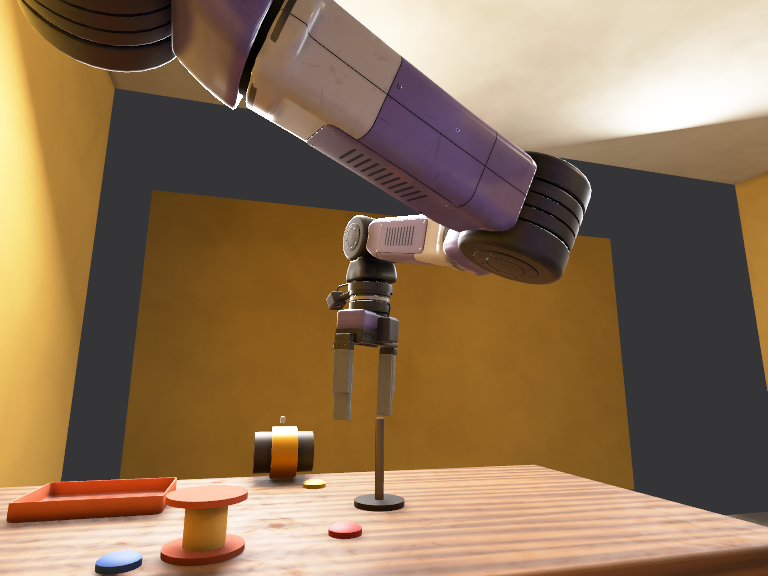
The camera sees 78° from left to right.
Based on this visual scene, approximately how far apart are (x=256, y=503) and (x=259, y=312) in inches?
137.38

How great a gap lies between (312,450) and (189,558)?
0.520 m

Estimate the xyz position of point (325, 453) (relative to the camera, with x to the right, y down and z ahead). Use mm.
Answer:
(-510, 1442, 4144)

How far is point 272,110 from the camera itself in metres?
0.342

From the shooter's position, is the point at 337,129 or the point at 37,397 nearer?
the point at 337,129

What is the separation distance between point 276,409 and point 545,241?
4.004 metres

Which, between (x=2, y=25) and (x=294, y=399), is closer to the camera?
(x=2, y=25)

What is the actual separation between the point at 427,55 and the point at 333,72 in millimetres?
2413

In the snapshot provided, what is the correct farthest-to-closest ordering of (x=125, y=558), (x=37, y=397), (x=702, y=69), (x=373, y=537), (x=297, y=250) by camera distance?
(x=297, y=250), (x=702, y=69), (x=37, y=397), (x=373, y=537), (x=125, y=558)

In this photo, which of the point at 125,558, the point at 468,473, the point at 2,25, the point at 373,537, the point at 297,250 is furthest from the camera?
the point at 297,250

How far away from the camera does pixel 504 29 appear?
2.293m

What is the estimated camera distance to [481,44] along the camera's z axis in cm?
239.4

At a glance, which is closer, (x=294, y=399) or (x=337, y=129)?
(x=337, y=129)

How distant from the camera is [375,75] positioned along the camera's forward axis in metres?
0.339

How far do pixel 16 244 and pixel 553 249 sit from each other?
2001 millimetres

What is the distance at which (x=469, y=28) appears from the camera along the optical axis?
7.507 feet

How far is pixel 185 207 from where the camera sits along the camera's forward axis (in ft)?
13.886

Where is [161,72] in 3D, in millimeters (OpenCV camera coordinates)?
(-1226, -1187, 2620)

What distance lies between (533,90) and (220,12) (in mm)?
2831

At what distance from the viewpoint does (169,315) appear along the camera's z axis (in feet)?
13.189

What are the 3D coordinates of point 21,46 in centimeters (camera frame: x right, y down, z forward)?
(-128.4, -85.5, 168.5)

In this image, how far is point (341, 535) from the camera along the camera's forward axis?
65.7 cm

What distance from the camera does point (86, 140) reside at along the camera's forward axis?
7.766 feet
